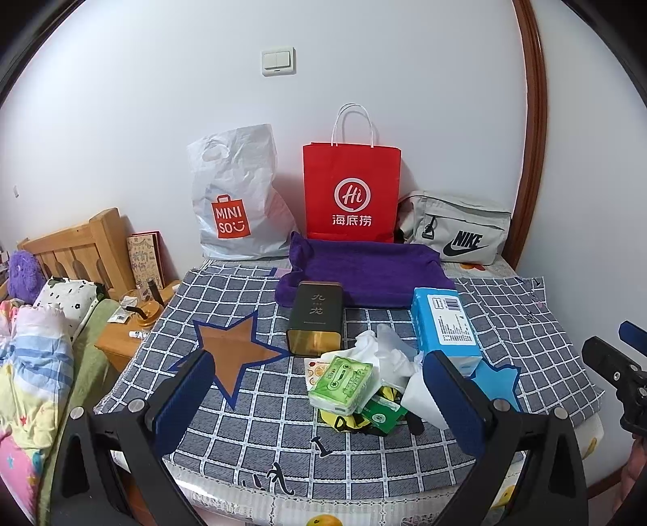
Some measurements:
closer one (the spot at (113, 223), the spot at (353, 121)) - The spot at (353, 121)
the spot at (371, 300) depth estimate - 17.7 in
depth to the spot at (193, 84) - 18.8 in
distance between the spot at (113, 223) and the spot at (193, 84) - 21.9 in
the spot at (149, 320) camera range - 19.2 in
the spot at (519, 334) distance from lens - 15.1 in
